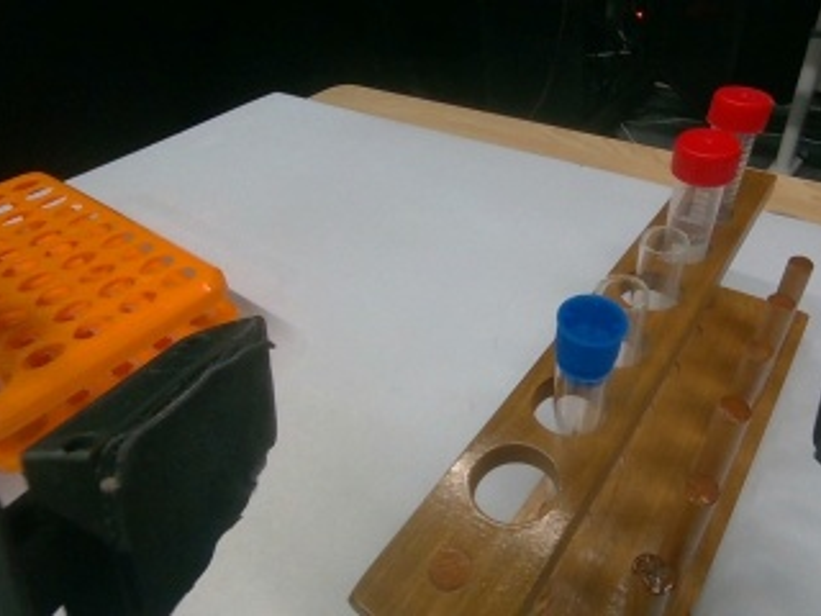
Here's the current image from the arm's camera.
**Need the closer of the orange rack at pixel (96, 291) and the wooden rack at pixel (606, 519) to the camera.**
The wooden rack.

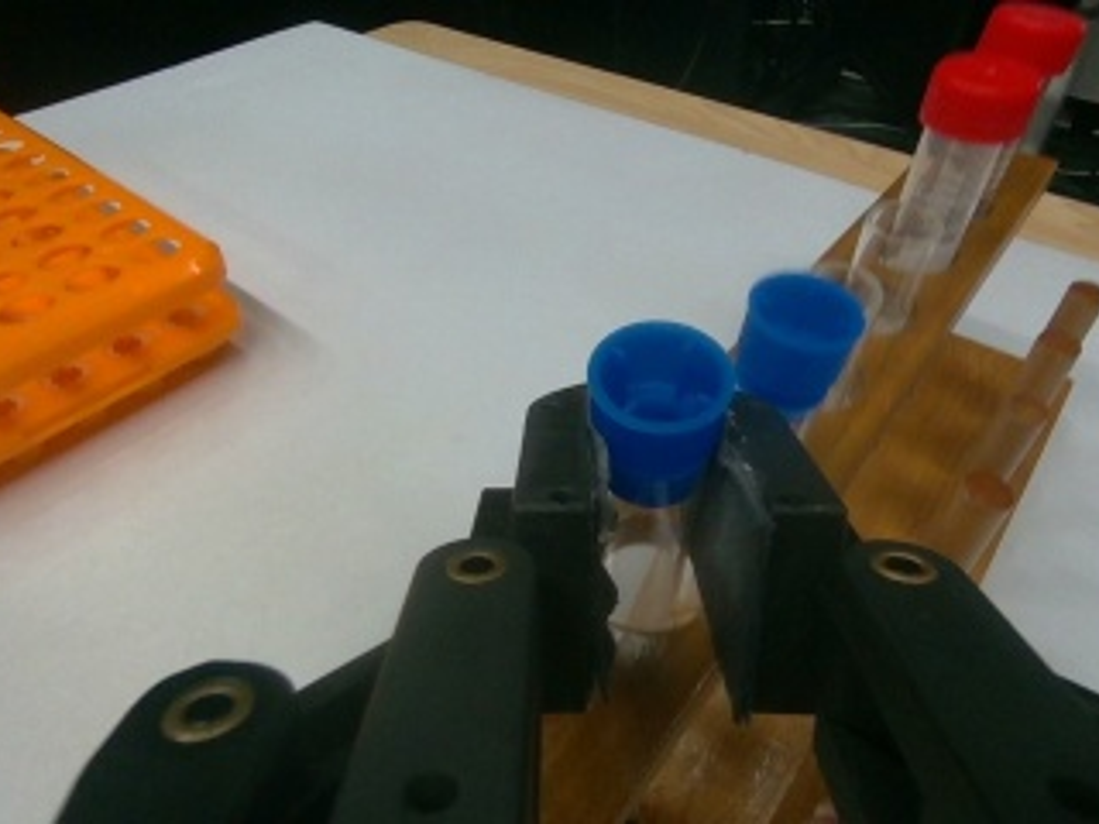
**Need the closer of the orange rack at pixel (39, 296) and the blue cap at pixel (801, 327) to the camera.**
The blue cap.

